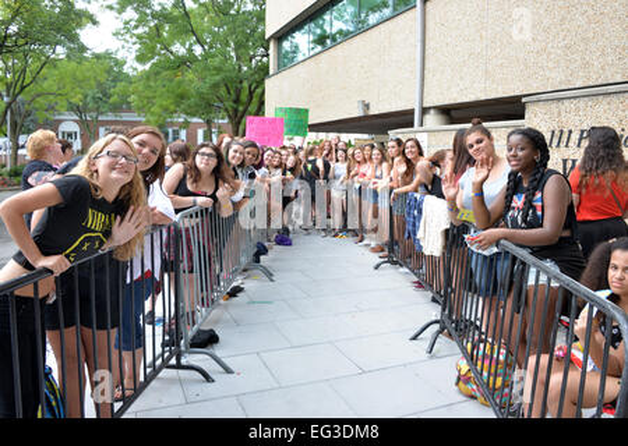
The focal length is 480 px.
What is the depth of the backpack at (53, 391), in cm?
251.6
